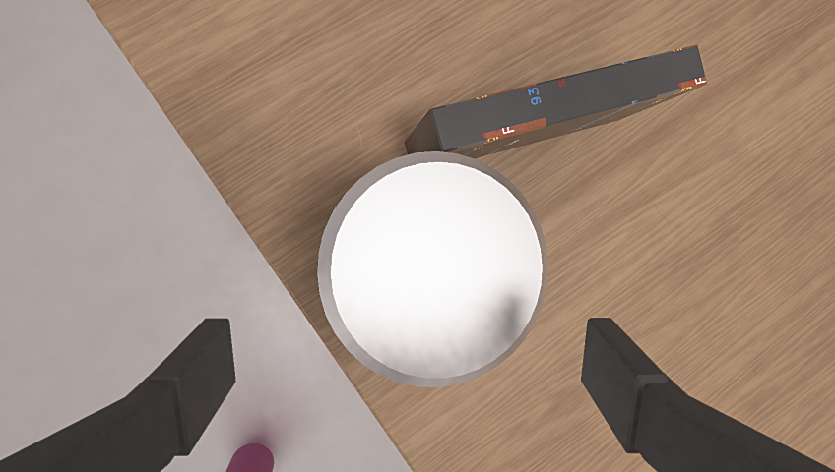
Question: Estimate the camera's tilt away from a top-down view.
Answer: 11°.

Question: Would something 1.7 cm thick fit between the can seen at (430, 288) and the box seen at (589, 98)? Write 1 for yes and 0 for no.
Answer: 0

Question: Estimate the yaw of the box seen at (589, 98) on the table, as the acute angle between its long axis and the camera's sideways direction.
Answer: 16°.

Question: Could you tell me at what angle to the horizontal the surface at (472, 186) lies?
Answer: 0°.

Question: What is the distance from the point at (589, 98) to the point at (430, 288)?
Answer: 11.5 cm.

